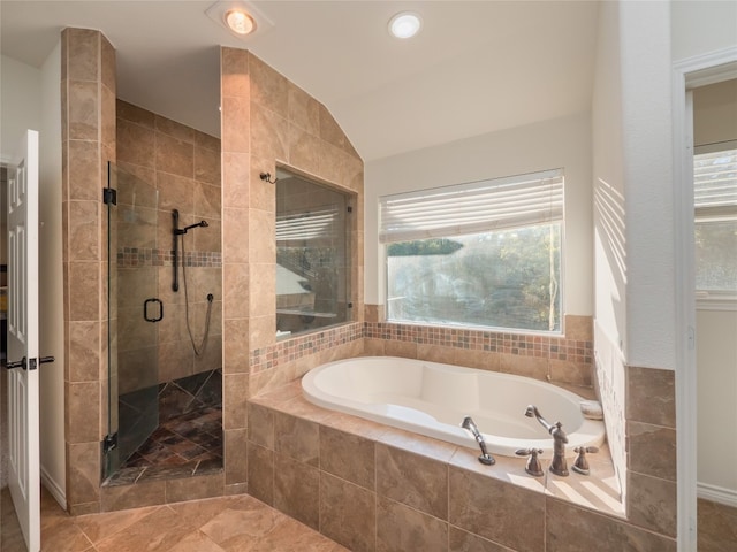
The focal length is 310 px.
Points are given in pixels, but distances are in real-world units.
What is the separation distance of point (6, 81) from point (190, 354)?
2.23 meters

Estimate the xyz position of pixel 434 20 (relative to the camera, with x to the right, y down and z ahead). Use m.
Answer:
(0.35, -1.34, 1.62)

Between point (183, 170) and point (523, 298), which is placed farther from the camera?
point (183, 170)

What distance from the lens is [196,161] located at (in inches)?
116

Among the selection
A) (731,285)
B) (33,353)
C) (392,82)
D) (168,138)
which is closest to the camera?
(33,353)

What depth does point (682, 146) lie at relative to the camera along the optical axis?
2.99 feet

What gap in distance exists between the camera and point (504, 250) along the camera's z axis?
92.0 inches

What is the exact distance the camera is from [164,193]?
2.72 meters

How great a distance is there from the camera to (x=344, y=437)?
147cm

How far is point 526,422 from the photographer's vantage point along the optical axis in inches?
80.4

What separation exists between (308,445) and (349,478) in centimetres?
28

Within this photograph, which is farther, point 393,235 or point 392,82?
point 393,235

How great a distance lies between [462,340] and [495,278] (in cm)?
55

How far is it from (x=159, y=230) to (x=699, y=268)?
3782 millimetres

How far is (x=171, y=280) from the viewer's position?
2801 millimetres

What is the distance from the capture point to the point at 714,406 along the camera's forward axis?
1681mm

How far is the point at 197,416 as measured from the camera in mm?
2486

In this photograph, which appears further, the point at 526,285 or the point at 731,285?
the point at 526,285

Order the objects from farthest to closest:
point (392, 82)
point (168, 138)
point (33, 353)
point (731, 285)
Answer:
1. point (168, 138)
2. point (392, 82)
3. point (731, 285)
4. point (33, 353)

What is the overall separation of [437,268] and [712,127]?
1.76 metres

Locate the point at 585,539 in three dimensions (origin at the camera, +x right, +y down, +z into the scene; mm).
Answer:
(712, 867, 1011)

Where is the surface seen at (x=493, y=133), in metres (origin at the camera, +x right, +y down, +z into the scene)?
(0.92, -1.05, 2.27)

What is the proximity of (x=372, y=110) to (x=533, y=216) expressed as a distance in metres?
1.44
